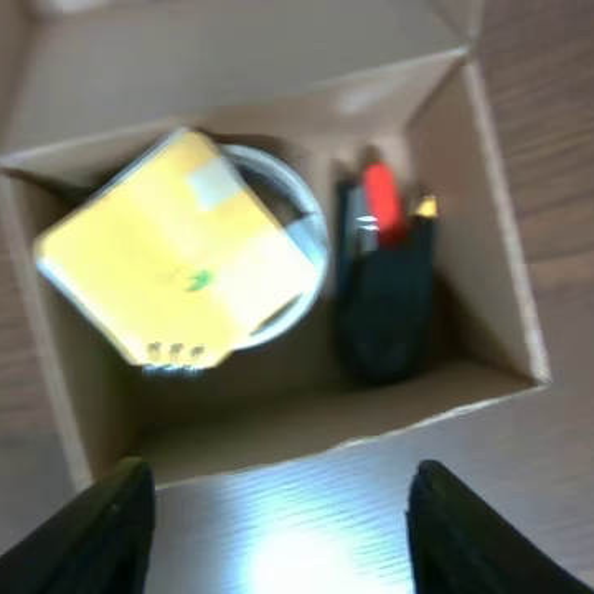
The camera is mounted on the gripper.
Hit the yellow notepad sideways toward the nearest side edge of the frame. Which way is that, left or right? left
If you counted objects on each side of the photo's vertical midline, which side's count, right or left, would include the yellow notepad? left
